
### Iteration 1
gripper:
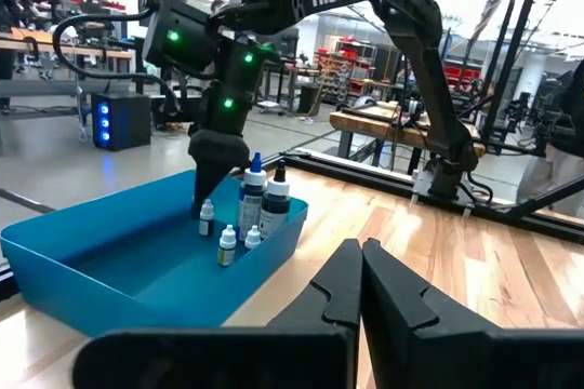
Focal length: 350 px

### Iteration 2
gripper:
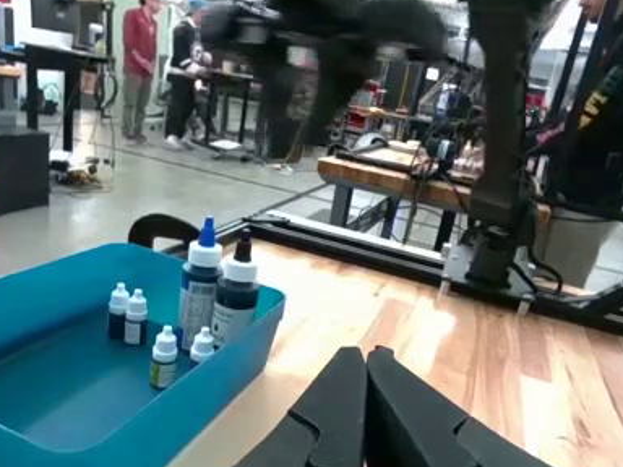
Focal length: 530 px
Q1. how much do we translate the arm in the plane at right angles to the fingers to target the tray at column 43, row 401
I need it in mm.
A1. 207mm left; 146mm down

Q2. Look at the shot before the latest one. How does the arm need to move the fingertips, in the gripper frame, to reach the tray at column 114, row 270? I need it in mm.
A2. 240mm left; 141mm down; 218mm forward

